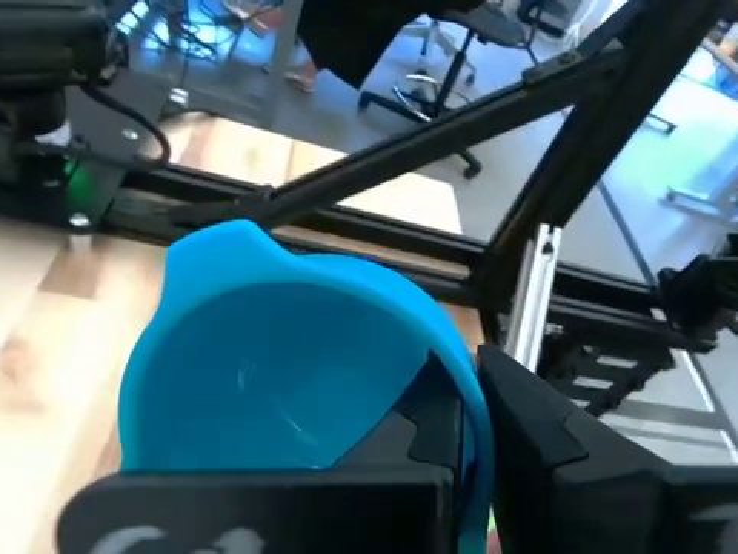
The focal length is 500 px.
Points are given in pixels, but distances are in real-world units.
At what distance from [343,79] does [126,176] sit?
1991 mm

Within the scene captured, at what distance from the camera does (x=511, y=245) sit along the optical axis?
0.386 m

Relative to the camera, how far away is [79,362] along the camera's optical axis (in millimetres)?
305

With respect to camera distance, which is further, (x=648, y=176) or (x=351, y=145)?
(x=648, y=176)

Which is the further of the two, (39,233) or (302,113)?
(302,113)

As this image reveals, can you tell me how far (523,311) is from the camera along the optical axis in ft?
1.209

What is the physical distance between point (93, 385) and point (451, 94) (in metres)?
2.430

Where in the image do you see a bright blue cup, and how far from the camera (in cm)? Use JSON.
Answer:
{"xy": [286, 370], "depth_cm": 11.8}

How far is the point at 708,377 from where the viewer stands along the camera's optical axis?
1.790 metres

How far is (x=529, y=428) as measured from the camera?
66 mm

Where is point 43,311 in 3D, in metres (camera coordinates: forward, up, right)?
(0.321, -0.021, -0.195)

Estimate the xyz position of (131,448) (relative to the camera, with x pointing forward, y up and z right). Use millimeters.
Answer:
(100, -33, -45)

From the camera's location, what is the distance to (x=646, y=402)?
1.600m

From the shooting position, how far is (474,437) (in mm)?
82

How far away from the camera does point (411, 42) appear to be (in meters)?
2.880

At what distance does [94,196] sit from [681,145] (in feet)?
13.681

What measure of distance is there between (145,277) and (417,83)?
93.80 inches

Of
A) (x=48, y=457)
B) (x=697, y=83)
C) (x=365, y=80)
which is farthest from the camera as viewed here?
(x=697, y=83)
